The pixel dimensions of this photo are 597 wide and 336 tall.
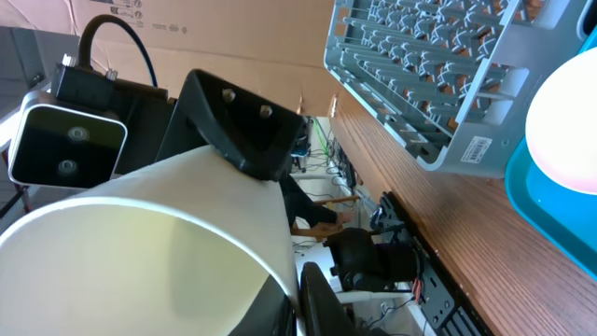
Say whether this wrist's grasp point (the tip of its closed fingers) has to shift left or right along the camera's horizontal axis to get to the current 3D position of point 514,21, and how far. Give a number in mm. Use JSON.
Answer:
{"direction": "right", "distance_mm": 193}

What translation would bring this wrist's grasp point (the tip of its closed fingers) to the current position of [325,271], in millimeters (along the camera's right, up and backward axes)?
(43, -117, -346)

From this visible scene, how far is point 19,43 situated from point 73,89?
3255 millimetres

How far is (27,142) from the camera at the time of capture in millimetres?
143

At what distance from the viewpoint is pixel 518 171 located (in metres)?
0.34

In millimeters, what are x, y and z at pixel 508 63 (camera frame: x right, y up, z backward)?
(205, 100, -288)

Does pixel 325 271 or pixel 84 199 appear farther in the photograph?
pixel 325 271

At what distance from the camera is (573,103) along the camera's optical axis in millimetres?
271

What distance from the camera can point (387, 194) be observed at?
1.954 feet

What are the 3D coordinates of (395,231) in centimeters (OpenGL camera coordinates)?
(17.9, -11.5, -54.1)

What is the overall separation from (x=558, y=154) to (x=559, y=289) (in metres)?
0.15

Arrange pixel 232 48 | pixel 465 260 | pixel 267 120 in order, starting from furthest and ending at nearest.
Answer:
pixel 232 48 > pixel 465 260 > pixel 267 120

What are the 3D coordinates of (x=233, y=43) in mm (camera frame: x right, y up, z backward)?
(-177, 351, -858)

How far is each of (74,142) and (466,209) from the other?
0.45 metres

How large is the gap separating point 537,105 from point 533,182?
0.10m

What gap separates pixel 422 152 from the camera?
38.2 centimetres

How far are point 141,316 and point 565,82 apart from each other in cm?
36.0

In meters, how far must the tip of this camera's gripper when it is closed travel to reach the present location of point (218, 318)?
0.04

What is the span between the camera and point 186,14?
824 millimetres

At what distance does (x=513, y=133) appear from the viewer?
1.090ft

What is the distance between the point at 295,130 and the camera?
0.15 metres

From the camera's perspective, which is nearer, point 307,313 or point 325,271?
point 307,313

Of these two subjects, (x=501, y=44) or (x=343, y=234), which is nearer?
(x=501, y=44)

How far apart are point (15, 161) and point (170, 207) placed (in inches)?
5.32

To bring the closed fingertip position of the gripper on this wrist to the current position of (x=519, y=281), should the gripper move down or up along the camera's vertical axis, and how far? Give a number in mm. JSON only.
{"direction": "down", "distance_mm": 99}

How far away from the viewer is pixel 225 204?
0.08m

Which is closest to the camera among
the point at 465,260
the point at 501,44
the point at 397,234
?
the point at 501,44
